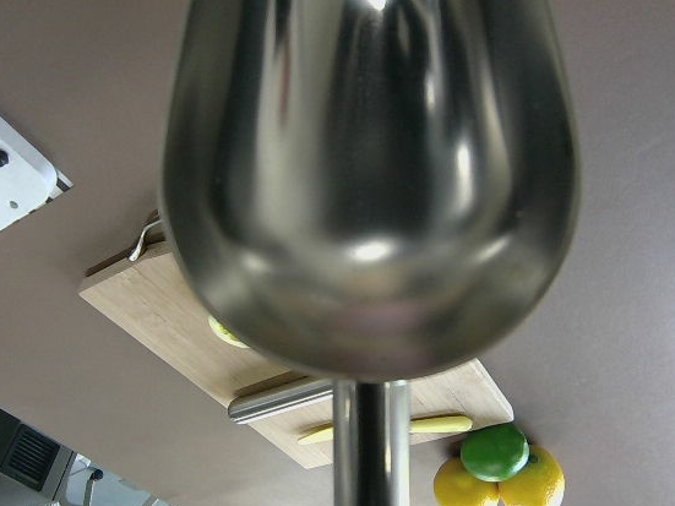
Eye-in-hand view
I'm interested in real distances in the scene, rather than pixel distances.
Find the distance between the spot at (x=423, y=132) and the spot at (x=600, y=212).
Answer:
approximately 31.9 cm
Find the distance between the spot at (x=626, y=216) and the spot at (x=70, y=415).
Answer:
approximately 56.8 cm
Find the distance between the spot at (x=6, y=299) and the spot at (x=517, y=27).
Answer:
approximately 46.3 cm
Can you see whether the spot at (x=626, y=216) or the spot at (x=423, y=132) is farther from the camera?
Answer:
the spot at (x=626, y=216)
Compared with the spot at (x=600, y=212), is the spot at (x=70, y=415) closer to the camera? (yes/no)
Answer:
no
